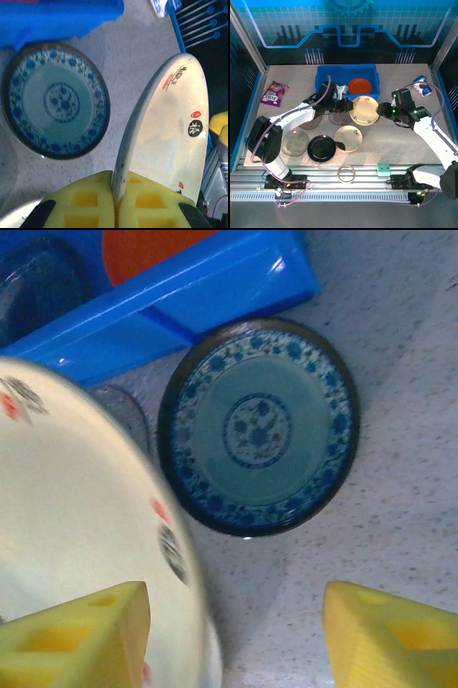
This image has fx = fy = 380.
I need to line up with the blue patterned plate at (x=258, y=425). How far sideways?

right by 0.7 in

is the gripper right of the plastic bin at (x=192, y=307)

yes

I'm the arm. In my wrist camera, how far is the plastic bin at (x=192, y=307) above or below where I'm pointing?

up by 2.2 in

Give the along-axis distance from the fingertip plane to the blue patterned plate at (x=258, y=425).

about 7.2 in

